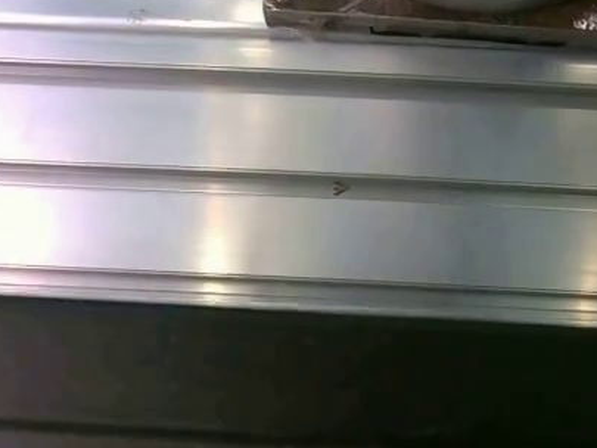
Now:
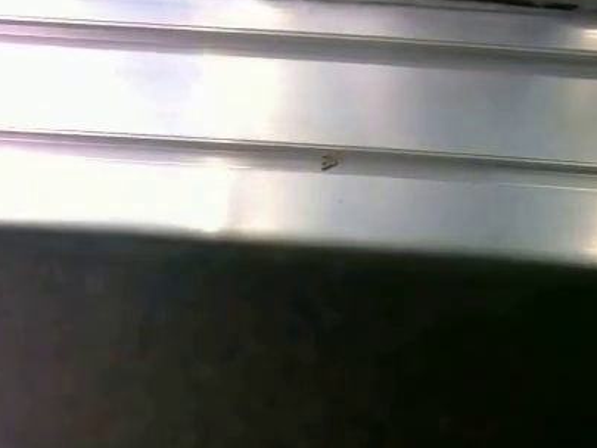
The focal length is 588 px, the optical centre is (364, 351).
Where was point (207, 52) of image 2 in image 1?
[225, 90]
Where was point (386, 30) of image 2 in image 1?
[392, 67]
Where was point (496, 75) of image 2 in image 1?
[493, 107]
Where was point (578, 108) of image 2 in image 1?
[570, 135]
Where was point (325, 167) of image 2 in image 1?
[336, 192]
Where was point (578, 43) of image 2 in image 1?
[568, 77]
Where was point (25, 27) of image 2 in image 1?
[56, 70]
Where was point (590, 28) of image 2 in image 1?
[578, 63]
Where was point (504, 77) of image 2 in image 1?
[501, 108]
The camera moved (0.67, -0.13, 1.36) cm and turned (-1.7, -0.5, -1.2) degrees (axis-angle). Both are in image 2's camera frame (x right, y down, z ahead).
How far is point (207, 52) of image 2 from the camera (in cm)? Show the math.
Same point in image 1: (225, 90)
Lens distortion: small
With the camera's turn undone = (225, 90) rotated by (1.7, 0.5, 1.2) degrees = (234, 67)
Parallax in x = 234 − 207 = 27 px
Pixels from centre = 234 − 364 = -130 px
Depth = (focal length × move right − pixels from centre × move ahead) / parallax = (588 × 0.67 − (-130) × 1.36) / 27 = (393.96 − (-176.8)) / 27 = 570.76 / 27 = 21.1 cm
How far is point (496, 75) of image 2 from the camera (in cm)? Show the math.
Same point in image 1: (493, 107)
Lens distortion: small
With the camera's turn undone = (493, 107) rotated by (1.7, 0.5, 1.2) degrees = (505, 89)
Parallax in y = 89 − 75 = 14 px
Pixels from centre = 89 − 351 = -262 px
Depth = (focal length × move down − pixels from centre × move ahead) / parallax = (588 × (-0.13) − (-262) × 1.36) / 14 = (-76.44 − (-356.32)) / 14 = 279.88 / 14 = 20.0 cm
